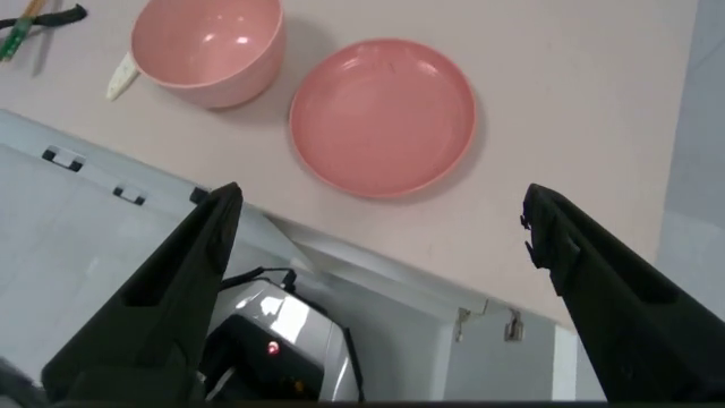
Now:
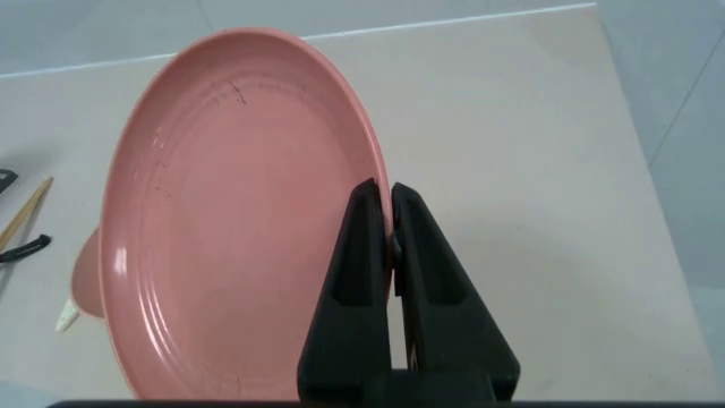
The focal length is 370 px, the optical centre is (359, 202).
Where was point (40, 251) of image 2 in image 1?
[77, 22]
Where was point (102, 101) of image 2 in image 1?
out of view
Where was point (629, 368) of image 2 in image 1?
[581, 203]
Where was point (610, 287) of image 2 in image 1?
[590, 147]
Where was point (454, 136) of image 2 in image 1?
out of view
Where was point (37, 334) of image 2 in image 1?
[87, 97]
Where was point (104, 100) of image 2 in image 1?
out of view
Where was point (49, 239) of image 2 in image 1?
[85, 13]
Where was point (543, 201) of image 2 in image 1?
[562, 71]
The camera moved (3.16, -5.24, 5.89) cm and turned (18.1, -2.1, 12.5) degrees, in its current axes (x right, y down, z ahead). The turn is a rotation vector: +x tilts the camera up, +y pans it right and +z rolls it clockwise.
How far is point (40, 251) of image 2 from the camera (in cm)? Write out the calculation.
Same point in image 1: (77, 22)
Lens distortion: small
With the camera's turn undone = (77, 22) rotated by (-18.1, 2.1, -12.5) degrees = (99, 209)
Shift in x = 99 − 40 = 59 px
Pixels from centre = 99 − 359 = -260 px
Depth = (focal length × move right − pixels from centre × move ahead) ÷ shift = (370 × 3.16 − (-260) × 5.89) ÷ 59 = (1169.2 − (-1531.4)) ÷ 59 = 2700.6 ÷ 59 = 45.8 cm
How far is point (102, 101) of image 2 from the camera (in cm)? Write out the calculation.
Same point in image 1: out of view, so can't triangulate
Depth by eye ≈ 68.6 cm
